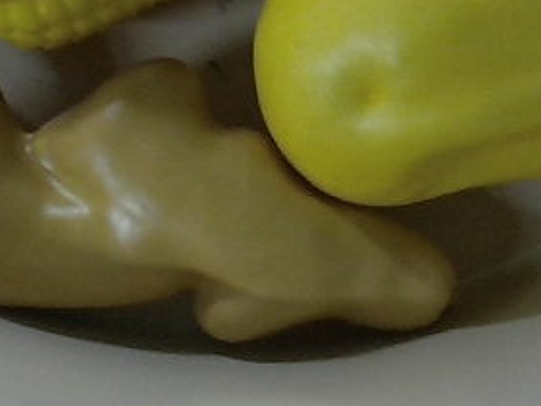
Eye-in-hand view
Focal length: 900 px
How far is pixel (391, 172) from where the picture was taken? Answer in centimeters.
about 14.4 cm
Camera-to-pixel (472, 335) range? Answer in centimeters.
about 15.7 cm
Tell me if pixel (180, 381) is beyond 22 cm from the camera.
no
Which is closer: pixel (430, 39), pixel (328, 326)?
pixel (430, 39)
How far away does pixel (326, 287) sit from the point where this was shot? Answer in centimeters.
about 15.4 cm
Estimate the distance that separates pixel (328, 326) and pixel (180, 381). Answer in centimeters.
about 3.2 cm
